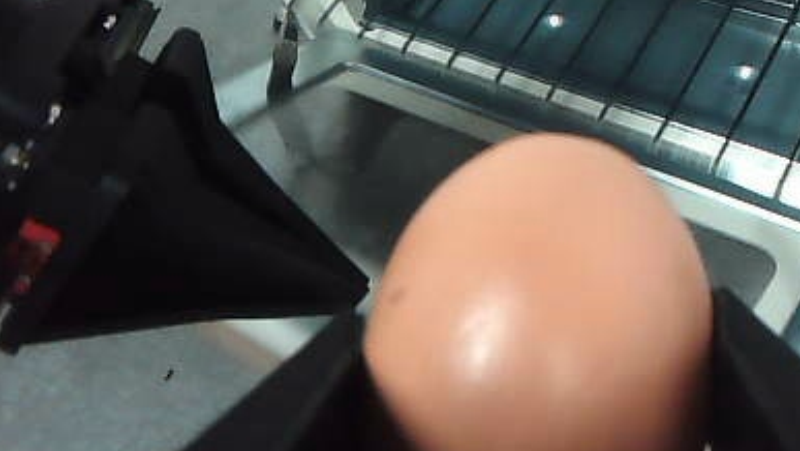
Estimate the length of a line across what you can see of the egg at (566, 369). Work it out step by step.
Actual span: about 3.6 cm
Endpoints: (368, 369), (705, 369)
Apparent span = 705 - 368 = 337 px
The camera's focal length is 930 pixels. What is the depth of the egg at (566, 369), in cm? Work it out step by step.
Distance from the camera = focal length * actual span / apparent span = 930 * 3.6 / 337 = 9.9 cm
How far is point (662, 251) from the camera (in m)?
0.10
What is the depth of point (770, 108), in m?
0.42
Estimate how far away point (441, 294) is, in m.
0.10
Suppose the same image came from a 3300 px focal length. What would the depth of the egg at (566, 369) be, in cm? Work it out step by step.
Distance from the camera = focal length * actual span / apparent span = 3300 * 3.6 / 337 = 35.3 cm
